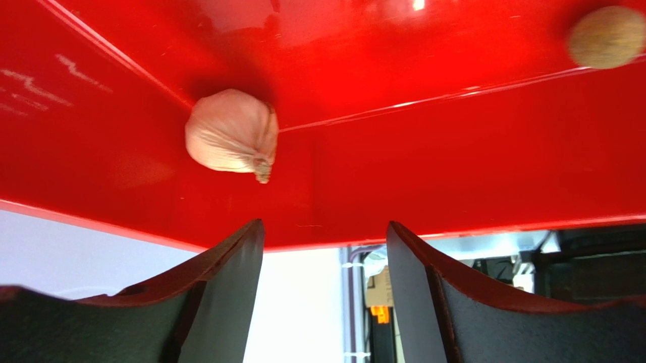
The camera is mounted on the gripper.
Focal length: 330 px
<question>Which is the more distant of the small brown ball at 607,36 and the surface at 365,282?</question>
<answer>It would be the surface at 365,282.</answer>
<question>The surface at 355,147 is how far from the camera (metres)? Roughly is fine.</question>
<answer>It's roughly 0.19 m from the lens.</answer>
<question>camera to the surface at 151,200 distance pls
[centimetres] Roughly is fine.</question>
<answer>Looks like 15 cm.</answer>
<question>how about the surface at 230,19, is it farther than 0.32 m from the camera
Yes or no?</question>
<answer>no</answer>
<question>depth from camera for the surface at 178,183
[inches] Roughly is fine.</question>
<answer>7 in, roughly.</answer>
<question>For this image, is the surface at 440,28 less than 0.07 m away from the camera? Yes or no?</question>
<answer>no</answer>
